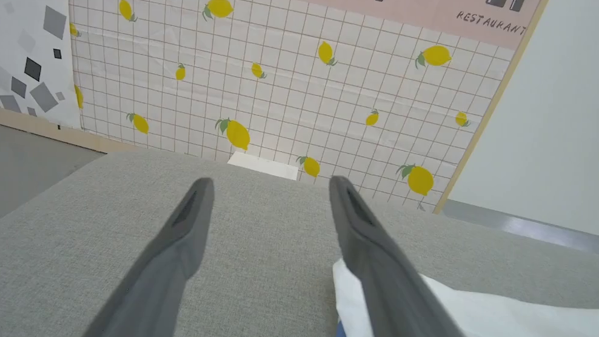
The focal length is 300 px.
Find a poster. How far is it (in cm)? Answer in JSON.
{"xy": [321, 65], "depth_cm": 85.2}
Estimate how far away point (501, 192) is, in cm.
108.9
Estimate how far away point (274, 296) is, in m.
0.260
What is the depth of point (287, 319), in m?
0.241
